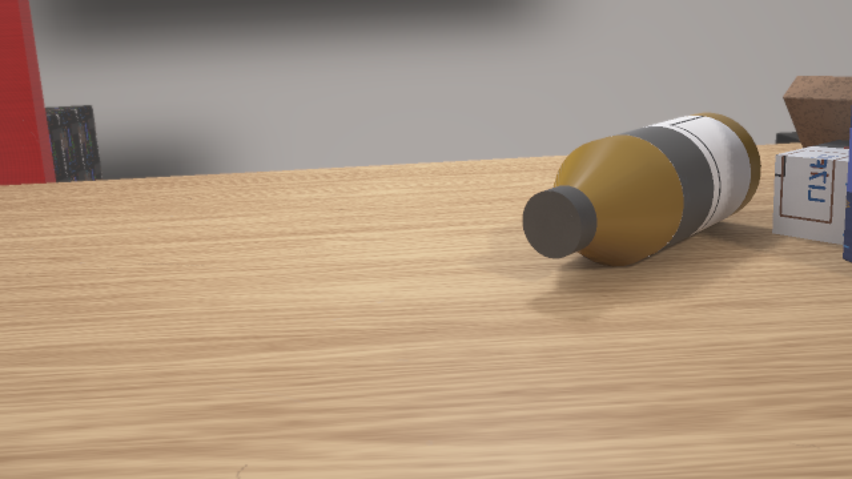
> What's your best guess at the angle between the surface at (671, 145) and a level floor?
36°
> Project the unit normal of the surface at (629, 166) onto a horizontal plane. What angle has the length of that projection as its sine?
46°
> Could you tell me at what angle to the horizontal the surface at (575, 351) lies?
0°
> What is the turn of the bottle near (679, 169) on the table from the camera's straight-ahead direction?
41°
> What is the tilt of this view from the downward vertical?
76°
